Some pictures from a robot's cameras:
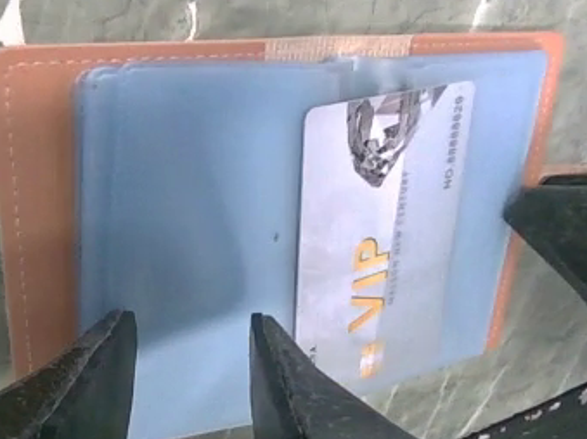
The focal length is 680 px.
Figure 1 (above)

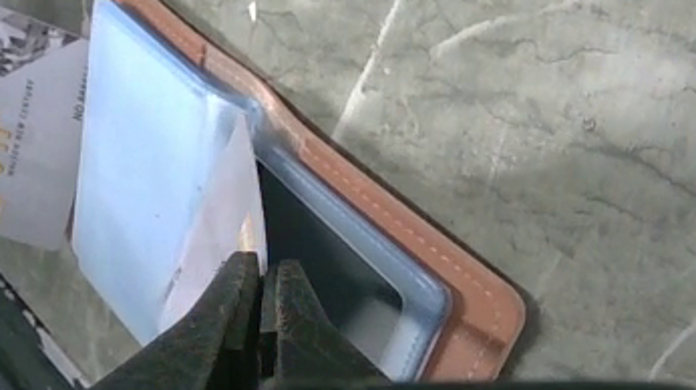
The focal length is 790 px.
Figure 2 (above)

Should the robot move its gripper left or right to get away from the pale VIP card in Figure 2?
right

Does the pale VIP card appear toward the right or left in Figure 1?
right

